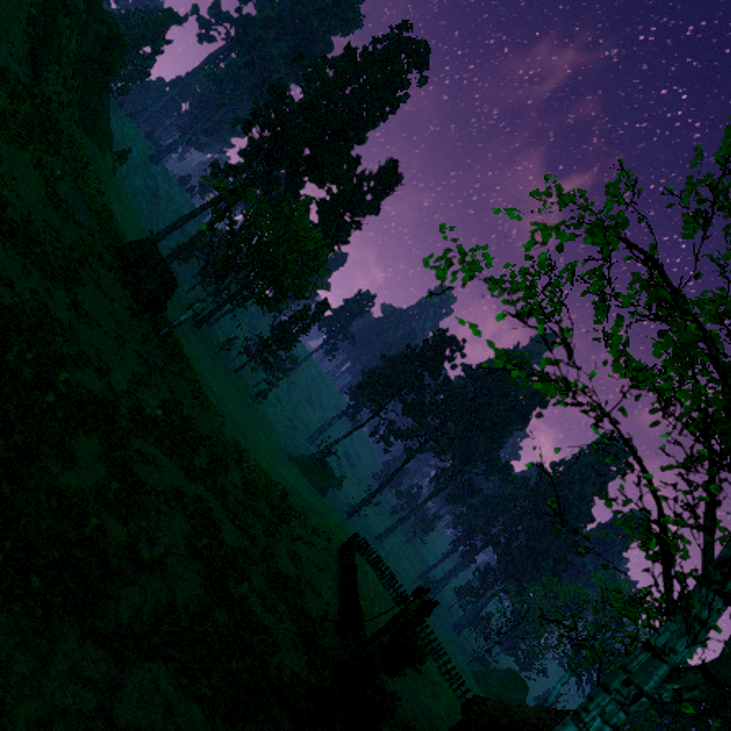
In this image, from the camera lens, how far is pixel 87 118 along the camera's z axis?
30.3 meters

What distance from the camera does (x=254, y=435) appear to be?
47341 mm

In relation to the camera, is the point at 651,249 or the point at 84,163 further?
the point at 84,163

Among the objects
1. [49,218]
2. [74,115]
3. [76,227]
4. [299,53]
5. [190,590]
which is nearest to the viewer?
[190,590]

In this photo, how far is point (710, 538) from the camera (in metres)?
10.2

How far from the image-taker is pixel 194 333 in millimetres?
59813

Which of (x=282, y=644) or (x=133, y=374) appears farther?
(x=133, y=374)

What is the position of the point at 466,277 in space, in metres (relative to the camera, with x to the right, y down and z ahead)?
(1.70, -1.54, 9.42)

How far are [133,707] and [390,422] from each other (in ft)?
238

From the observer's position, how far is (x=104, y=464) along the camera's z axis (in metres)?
11.5

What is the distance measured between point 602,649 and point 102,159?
75963mm

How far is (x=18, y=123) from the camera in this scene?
59.9 feet

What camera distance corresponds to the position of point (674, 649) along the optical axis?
9.26 m

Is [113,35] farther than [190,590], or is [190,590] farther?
[113,35]

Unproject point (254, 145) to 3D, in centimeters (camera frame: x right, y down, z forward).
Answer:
(-1236, -2419, 5600)

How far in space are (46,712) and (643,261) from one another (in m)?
12.2

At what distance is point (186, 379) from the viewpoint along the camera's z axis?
26873 millimetres

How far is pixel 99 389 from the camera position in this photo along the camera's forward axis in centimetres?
1461

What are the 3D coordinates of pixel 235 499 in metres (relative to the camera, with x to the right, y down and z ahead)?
(-5.25, 5.30, 20.42)

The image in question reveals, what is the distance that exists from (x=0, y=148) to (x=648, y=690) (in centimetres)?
2272

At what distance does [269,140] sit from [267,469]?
106ft

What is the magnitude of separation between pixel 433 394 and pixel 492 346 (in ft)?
223

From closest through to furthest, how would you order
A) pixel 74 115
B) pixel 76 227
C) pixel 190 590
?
pixel 190 590 → pixel 76 227 → pixel 74 115
